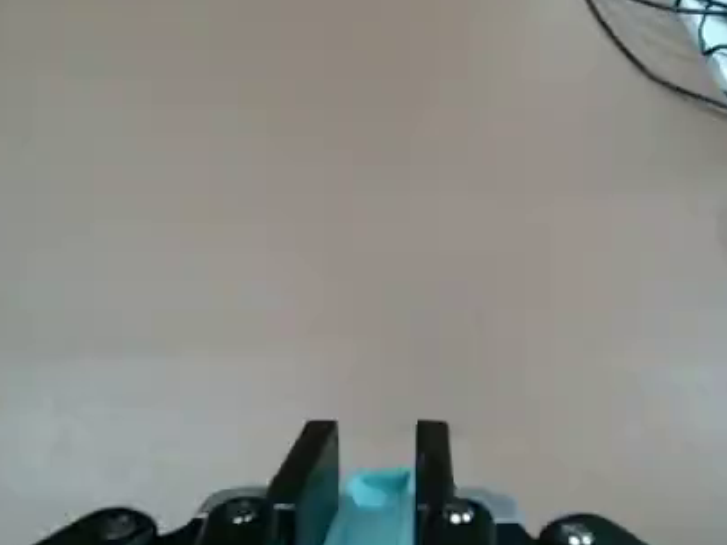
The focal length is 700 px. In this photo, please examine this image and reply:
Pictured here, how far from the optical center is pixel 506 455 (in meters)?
0.439

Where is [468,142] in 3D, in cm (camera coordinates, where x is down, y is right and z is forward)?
(-11.0, 9.0, 58.2)

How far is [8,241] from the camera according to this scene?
498mm

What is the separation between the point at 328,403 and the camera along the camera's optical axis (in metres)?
0.450

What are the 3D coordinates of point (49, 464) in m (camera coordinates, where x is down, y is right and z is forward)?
(0.110, -0.180, 0.420)

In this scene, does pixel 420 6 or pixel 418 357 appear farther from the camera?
pixel 420 6

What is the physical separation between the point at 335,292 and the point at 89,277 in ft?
0.548

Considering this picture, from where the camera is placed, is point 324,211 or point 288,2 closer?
point 324,211

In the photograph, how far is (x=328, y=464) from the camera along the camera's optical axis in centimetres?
14.9

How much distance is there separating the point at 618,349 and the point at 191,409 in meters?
0.289

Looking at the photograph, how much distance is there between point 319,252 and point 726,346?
30.4cm

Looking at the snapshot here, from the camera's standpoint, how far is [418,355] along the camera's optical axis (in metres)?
0.473

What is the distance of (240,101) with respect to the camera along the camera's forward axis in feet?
1.929

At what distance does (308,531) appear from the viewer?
0.126 m

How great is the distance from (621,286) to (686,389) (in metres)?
0.087

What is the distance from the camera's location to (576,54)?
2.150 feet

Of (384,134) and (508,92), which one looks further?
(508,92)

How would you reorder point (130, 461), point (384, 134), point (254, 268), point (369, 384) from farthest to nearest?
point (384, 134)
point (254, 268)
point (369, 384)
point (130, 461)

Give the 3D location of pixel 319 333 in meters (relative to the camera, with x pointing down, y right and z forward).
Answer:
(0.041, -0.029, 0.476)

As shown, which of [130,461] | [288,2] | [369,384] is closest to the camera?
[130,461]

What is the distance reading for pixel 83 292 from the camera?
482 millimetres

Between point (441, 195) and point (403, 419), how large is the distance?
18.9 centimetres

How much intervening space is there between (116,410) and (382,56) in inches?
14.96
